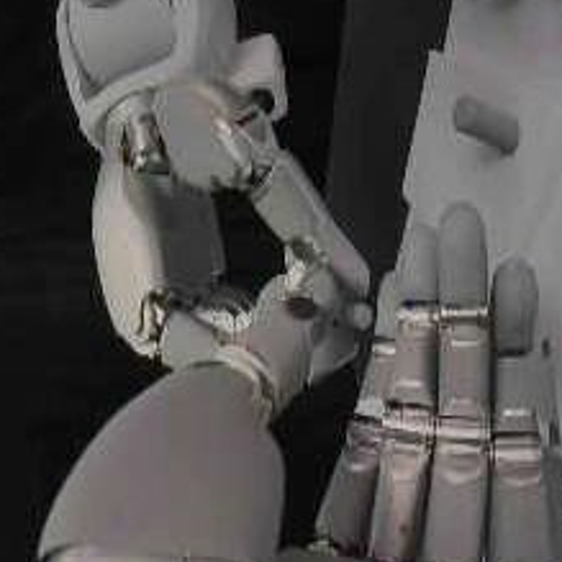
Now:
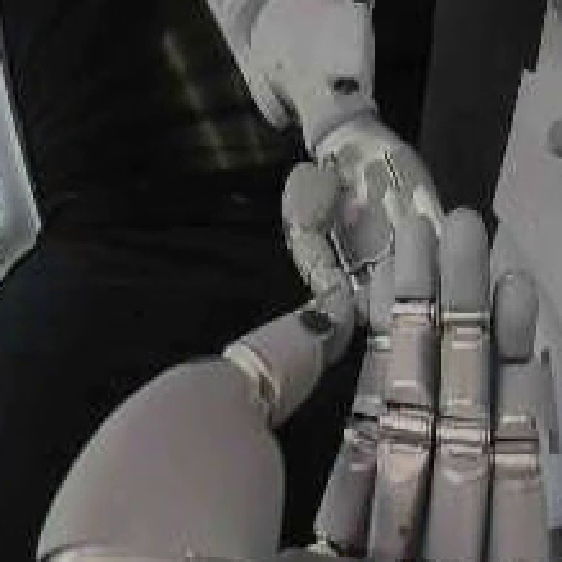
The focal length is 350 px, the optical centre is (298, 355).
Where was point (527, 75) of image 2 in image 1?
[434, 55]
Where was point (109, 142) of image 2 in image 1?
[16, 150]
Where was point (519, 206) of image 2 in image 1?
[426, 189]
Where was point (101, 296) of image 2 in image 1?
[13, 315]
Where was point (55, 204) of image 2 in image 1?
out of view
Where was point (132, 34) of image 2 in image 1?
[38, 34]
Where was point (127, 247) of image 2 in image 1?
[38, 261]
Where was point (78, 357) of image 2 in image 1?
out of view
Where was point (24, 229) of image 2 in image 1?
out of view
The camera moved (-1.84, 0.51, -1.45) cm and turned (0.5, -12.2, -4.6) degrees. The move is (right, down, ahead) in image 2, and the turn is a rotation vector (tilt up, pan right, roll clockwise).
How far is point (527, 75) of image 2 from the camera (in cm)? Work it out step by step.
Match in image 1: (434, 55)
Lens distortion: too large to triangulate
Estimated depth ≈ 21.5 cm
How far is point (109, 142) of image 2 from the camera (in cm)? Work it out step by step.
Match in image 1: (16, 150)
Lens distortion: too large to triangulate
Estimated depth ≈ 129.4 cm
